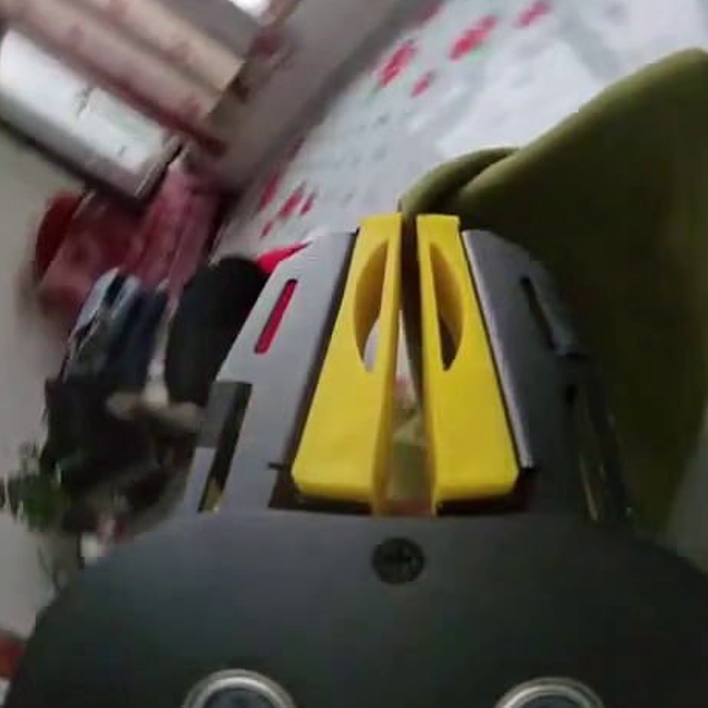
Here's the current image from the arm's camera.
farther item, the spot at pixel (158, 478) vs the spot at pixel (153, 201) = The spot at pixel (153, 201).
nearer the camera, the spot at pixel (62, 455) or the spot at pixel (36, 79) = The spot at pixel (62, 455).
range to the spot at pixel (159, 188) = 6.8 ft.
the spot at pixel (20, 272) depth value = 6.4 ft.
